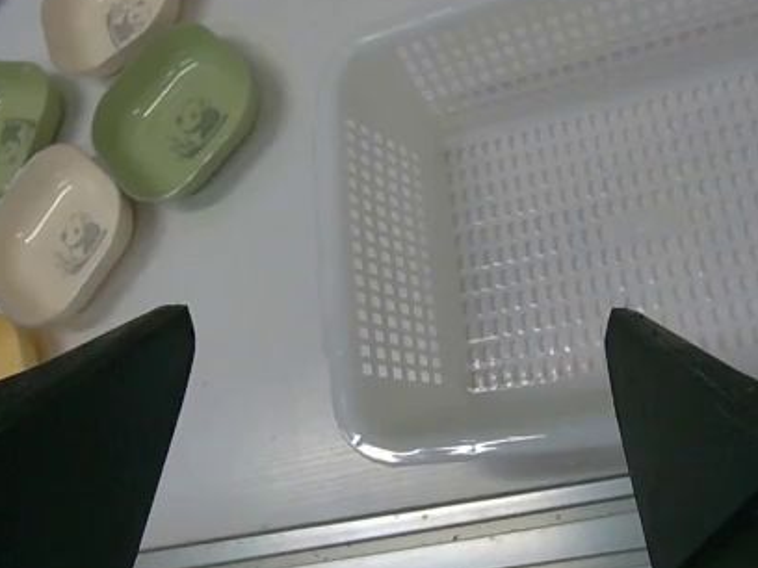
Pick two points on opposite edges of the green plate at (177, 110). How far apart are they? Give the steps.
Actual size: about 14.8 cm
Edge pixels: (118, 181), (232, 46)
Apparent size = sqrt((232 - 118)^2 + (181 - 46)^2) = 177 px
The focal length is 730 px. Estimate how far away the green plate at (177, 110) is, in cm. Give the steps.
Distance = focal length * actual size / apparent size = 730 * 14.8 / 177 = 61.0 cm
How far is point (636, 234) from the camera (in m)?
0.457
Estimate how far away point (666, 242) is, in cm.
45.1
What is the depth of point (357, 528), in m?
0.476
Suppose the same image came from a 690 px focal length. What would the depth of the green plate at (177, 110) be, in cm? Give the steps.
Distance = focal length * actual size / apparent size = 690 * 14.8 / 177 = 57.7 cm
